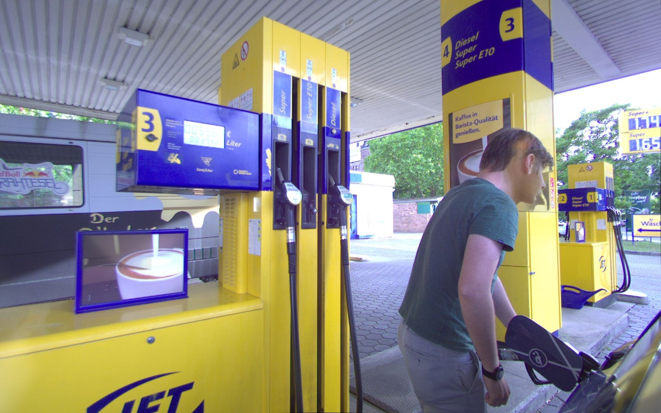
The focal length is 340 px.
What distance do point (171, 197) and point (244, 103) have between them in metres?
4.04

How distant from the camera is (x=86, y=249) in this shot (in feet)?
14.3

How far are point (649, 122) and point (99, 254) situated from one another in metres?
22.2

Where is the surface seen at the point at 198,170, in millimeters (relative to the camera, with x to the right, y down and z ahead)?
(-541, -131, 1444)

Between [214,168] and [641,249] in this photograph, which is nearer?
[214,168]

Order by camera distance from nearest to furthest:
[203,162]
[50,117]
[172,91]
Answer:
[172,91], [203,162], [50,117]

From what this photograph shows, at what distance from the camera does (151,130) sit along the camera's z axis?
1.35 metres

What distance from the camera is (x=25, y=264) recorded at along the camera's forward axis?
4.03 meters

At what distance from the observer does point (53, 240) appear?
415 cm

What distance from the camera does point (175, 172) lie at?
1169 mm

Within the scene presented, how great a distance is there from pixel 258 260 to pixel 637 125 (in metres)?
18.8

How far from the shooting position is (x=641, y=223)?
1846 cm

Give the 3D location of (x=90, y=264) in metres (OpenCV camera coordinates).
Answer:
(-3.02, 0.77, 4.39)

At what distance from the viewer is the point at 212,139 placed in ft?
4.25

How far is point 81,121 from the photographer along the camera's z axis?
4532 millimetres

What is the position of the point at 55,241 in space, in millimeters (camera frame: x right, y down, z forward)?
(-3312, 459, 4189)

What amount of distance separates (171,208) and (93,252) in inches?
41.5

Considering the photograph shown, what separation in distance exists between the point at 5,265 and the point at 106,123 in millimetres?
2011

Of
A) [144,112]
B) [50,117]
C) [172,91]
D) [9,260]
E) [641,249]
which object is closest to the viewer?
[172,91]

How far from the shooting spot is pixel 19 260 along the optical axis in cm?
394

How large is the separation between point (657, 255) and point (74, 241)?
2023cm

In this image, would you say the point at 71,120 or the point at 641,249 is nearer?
the point at 71,120

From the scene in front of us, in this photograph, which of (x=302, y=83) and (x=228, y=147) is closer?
(x=228, y=147)
